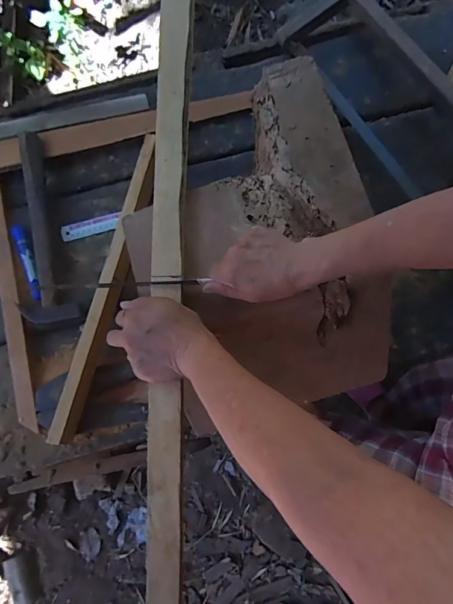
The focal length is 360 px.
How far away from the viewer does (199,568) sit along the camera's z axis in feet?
3.56

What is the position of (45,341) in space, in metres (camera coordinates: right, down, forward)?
(-0.301, 0.069, 0.639)

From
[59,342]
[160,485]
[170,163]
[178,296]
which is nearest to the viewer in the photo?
[160,485]

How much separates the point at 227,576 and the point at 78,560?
1.475 feet

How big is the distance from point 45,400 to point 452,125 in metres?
0.82

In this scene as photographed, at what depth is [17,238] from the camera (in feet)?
2.16

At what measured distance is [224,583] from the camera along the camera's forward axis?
1065mm

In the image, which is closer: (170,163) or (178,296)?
(178,296)

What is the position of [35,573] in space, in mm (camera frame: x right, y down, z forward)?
(-553, 795, 1070)

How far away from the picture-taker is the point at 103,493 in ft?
3.75

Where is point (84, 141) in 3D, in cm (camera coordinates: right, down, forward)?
(-25.1, -28.6, 70.0)

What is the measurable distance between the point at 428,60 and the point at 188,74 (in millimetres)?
442

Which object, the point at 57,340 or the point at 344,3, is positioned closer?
the point at 57,340

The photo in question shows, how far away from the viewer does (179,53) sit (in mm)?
516

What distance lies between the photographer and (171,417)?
412 millimetres

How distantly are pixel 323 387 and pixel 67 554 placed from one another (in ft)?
3.42

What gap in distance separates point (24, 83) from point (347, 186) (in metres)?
1.53

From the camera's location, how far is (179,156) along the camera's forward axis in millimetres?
487

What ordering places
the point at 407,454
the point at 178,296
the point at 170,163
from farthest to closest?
the point at 407,454
the point at 170,163
the point at 178,296

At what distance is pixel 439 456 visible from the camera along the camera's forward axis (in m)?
0.46

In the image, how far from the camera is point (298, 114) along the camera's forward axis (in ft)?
1.68

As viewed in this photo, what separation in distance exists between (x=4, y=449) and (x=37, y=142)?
1.692ft

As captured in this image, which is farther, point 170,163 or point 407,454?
point 407,454
